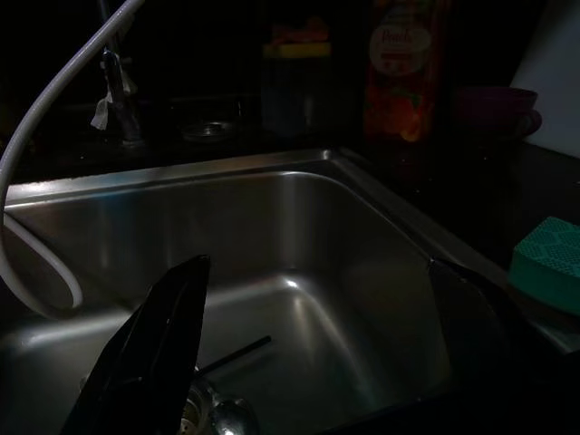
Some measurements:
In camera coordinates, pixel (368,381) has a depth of 15.6 inches.
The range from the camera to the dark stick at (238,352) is 17.8 inches.
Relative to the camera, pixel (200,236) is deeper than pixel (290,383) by 2.6 inches.
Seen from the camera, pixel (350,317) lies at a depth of 18.0 inches.
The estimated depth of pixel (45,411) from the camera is 15.5 inches.
